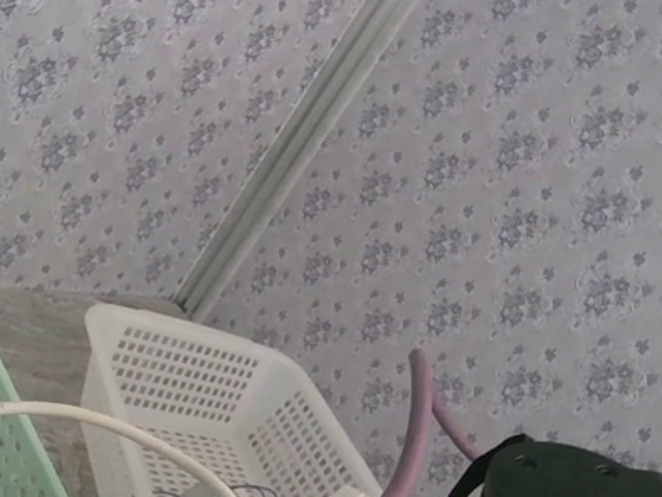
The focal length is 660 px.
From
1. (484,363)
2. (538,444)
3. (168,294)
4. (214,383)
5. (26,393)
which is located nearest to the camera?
(538,444)

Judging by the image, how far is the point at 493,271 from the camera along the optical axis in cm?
76.5

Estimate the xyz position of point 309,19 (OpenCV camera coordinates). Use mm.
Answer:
(-27, -270, 803)

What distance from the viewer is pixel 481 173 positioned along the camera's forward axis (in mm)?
785

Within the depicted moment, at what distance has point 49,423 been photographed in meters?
0.56

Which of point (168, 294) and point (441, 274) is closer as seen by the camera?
point (441, 274)

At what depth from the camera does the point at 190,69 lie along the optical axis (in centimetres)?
72.2

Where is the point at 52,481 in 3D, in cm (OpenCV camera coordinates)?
(-18.0, 15.1, 40.1)

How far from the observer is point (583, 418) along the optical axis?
0.70 m

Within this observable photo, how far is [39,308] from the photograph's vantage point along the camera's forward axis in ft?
2.29

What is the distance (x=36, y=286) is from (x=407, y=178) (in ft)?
1.53

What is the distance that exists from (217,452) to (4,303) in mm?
278

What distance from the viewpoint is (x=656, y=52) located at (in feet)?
2.33

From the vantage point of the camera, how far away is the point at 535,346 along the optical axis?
73.2 centimetres

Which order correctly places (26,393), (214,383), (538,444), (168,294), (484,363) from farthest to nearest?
(168,294) → (484,363) → (214,383) → (26,393) → (538,444)

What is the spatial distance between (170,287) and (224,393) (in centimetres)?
29.4

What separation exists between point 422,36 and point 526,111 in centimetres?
16.7

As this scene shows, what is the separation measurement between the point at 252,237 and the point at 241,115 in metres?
0.19

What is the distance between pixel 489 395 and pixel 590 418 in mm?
105

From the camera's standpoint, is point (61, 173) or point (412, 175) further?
point (412, 175)

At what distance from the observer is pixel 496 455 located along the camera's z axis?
8.71 inches

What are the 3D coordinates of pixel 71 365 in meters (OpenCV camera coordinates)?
(-0.268, 0.120, 0.649)

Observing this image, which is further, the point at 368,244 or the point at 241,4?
the point at 368,244
